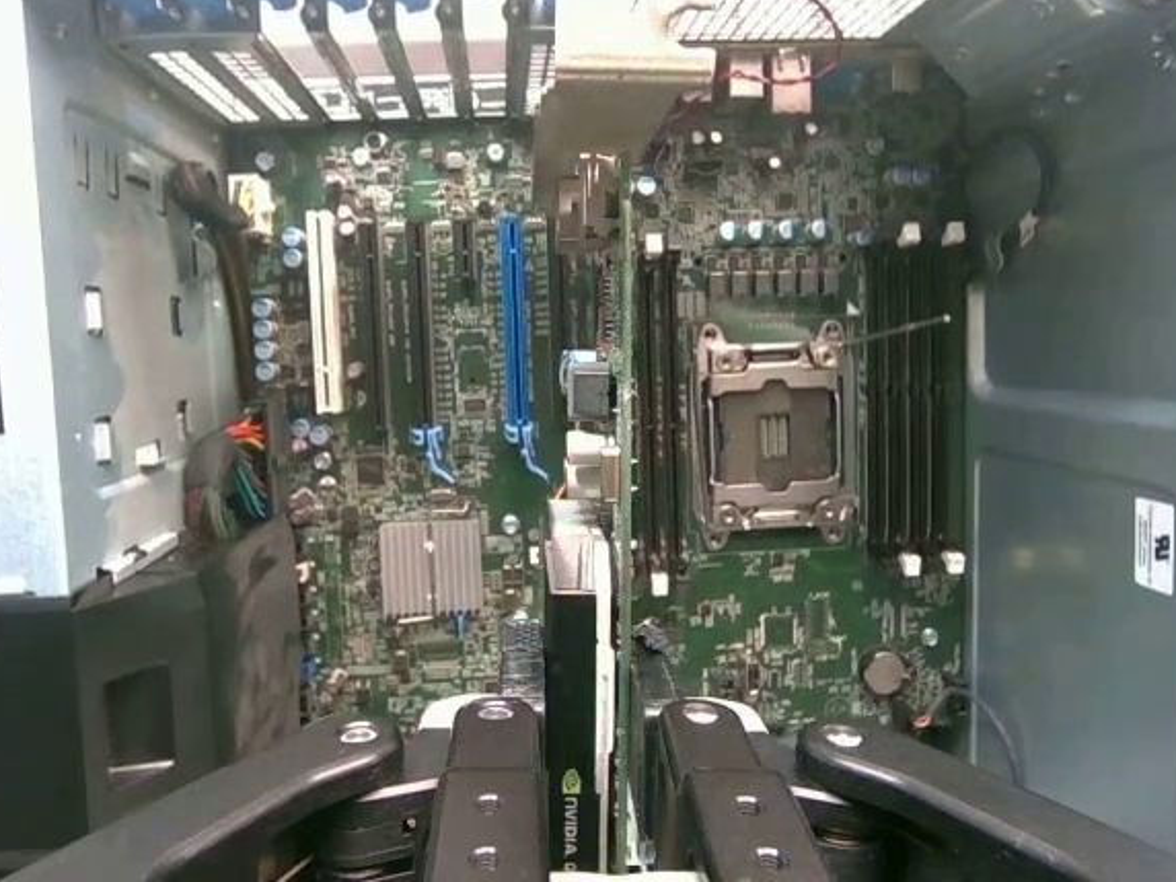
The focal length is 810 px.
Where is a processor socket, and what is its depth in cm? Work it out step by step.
Position in the image: (774, 449)
Edge pixels: (769, 344), (775, 529)
Apparent span = sqrt((775 - 769)**2 + (529 - 344)**2) = 185 px
Real span ~ 8.4 cm
Depth = focal length * real span / apparent span = 810 * 8.4 / 185 = 36.8 cm
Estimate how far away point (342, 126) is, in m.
0.351
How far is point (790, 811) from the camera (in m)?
0.081
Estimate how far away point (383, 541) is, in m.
0.357
